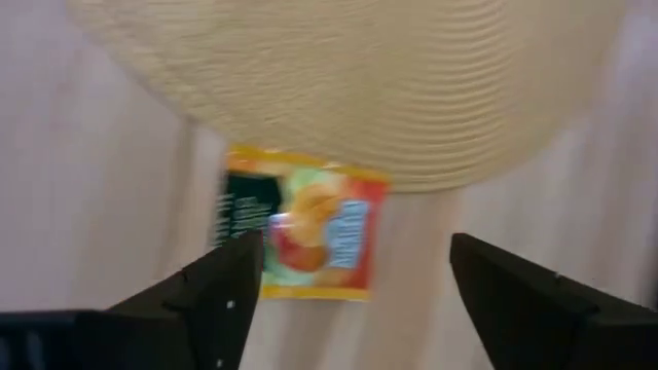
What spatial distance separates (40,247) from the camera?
0.117m

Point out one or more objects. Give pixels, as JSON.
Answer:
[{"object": "tea sachet", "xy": [299, 223]}]

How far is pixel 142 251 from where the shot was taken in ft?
0.431

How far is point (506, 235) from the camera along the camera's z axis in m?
0.217

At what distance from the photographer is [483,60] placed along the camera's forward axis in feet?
0.631

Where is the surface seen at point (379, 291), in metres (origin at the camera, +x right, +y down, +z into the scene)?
(0.026, 0.056, 0.181)

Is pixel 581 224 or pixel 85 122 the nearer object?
pixel 85 122

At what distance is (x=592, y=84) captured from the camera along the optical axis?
23.3 centimetres

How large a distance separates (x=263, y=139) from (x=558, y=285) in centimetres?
11.8

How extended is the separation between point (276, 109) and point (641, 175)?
0.974ft

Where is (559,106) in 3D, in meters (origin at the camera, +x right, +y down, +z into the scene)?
(0.153, -0.055, 0.221)

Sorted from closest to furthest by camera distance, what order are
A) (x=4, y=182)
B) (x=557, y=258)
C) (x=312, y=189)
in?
(x=4, y=182)
(x=312, y=189)
(x=557, y=258)

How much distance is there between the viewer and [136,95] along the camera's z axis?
0.412ft

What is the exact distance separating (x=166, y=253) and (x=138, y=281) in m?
0.014

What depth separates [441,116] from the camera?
0.603 feet

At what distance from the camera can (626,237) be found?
264 mm

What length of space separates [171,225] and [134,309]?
8.4 centimetres
